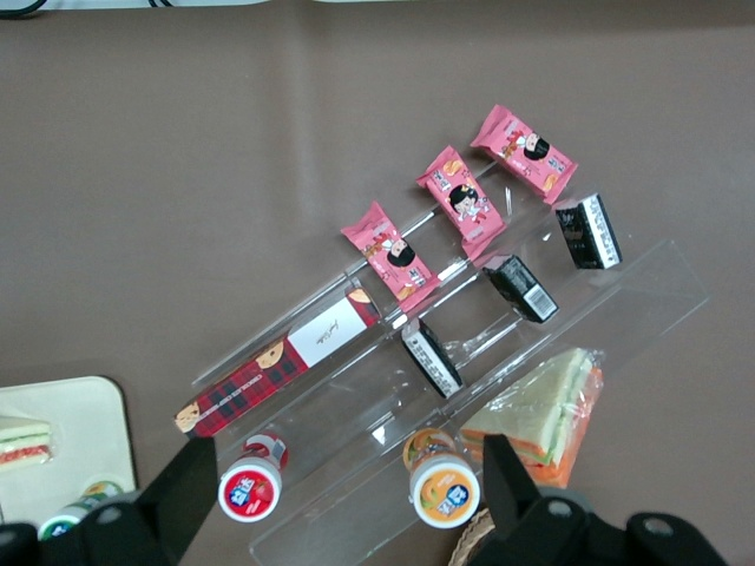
Question: From the fingertips, how far forward (along the gripper axis) is the orange-lidded cup at pixel (x=445, y=488) in inches? Number only.
Answer: 7.5

Question: What planar move lines the claw up with the orange-lidded cup at pixel (x=445, y=488), no forward motion in inches? Number only. Count right and down as positive.
Answer: 2.3, 5.4

